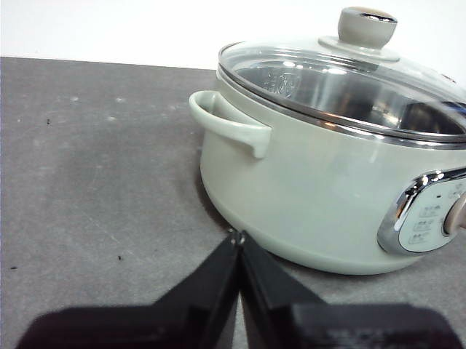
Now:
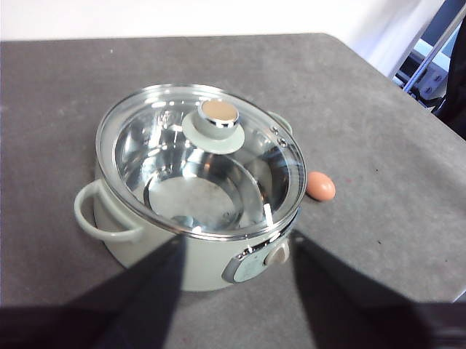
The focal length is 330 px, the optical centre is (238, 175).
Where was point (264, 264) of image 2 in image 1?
[444, 230]
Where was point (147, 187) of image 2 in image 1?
hidden
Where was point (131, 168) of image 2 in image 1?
hidden
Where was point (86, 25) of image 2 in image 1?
[203, 54]
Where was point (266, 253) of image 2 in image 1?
[453, 199]
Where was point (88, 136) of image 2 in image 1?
[197, 124]
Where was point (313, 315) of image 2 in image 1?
on the gripper
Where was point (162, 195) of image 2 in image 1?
hidden
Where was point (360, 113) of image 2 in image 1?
out of view
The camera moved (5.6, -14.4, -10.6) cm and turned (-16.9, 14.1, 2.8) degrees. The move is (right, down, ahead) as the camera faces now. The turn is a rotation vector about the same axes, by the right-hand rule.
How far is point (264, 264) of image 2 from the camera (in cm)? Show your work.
In image 1: (444, 230)
Lens distortion: small
Corrected for the turn = (444, 230) rotated by (16.9, -14.1, -2.8) degrees = (344, 124)
Shift in y = 124 − 264 = -140 px
Pixels from centre = 124 − 175 = -51 px
Depth = (focal length × move down − pixels from centre × move ahead) ÷ shift = (330 × (-14.4) − (-51) × (-10.6)) ÷ (-140) = (-4752 − 540.6) ÷ (-140) = -5292.6 ÷ (-140) = 37.8 cm
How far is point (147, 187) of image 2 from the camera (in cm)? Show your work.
In image 1: hidden, so can't triangulate
Estimated depth ≈ 43.4 cm
